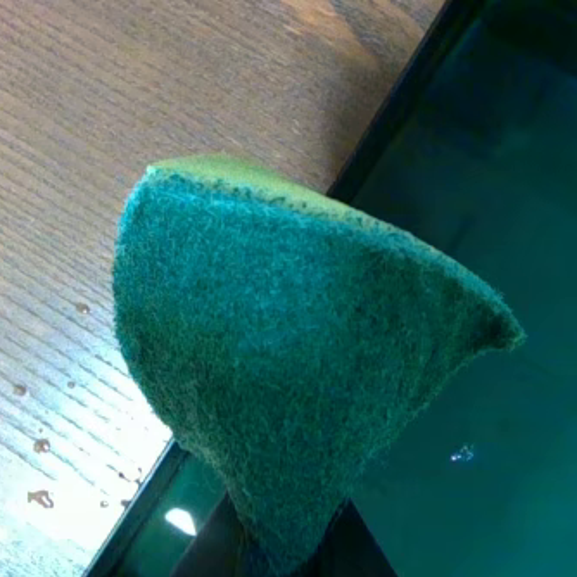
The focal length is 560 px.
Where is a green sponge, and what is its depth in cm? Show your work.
Position in the image: (301, 322)
Edges: (131, 195), (386, 446)
Size in pixels = sqrt((386 - 131)^2 + (446 - 195)^2) = 358 px
Actual size ≈ 5.0 cm
Distance from the camera = focal length * actual size / size in pixels = 560 * 5.0 / 358 = 7.8 cm
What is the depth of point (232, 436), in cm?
7.6
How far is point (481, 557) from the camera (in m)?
0.200
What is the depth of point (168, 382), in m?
0.079
